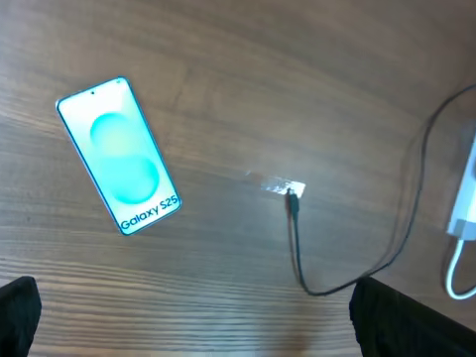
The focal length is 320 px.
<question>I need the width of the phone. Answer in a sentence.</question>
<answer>A gripper closing on the phone needs an opening of about 2.7 in.</answer>
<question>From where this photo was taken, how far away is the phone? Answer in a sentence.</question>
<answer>The z-distance from the camera to the phone is 11.7 in.</answer>
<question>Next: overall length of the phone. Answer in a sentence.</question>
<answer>Taking its longest dimension, the phone measures about 5.7 in.</answer>
